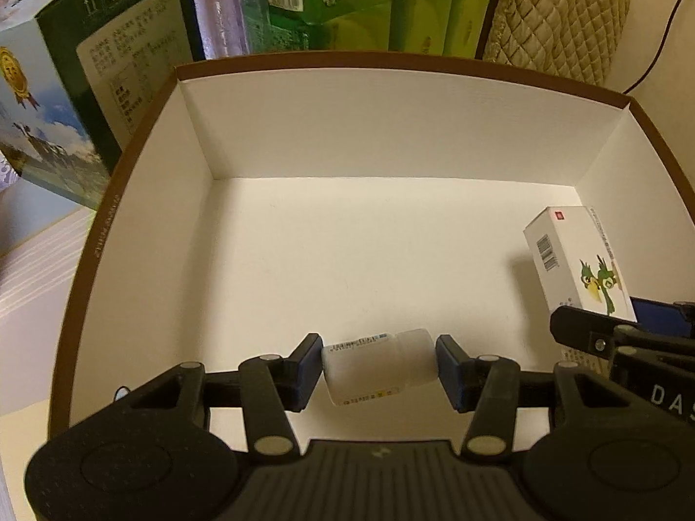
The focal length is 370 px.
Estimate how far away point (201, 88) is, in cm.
20.4
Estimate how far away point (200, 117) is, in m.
0.22
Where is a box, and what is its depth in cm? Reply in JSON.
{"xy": [96, 92], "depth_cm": 15.3}
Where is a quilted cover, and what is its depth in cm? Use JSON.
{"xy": [567, 37], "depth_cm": 38.0}
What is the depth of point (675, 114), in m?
0.53
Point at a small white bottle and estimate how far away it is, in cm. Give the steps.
Pixel: (380, 366)
Edge pixels: (324, 378), (434, 353)
Apparent size = sqrt((434 - 324)^2 + (378 - 353)^2) = 113 px
True size ≈ 4.3 cm
Depth = focal length * true size / apparent size = 370 * 4.3 / 113 = 14.1 cm
